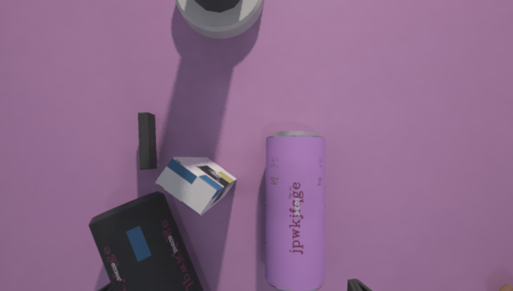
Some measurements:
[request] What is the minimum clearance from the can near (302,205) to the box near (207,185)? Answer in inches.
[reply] 1.1
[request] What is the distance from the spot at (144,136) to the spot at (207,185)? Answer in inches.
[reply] 4.8
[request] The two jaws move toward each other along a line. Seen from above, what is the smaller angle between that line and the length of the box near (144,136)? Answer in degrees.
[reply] 87
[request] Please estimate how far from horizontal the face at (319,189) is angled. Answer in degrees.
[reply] 48
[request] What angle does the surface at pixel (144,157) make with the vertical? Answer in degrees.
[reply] 89
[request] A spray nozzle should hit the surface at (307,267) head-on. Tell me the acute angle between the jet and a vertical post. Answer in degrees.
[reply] 17
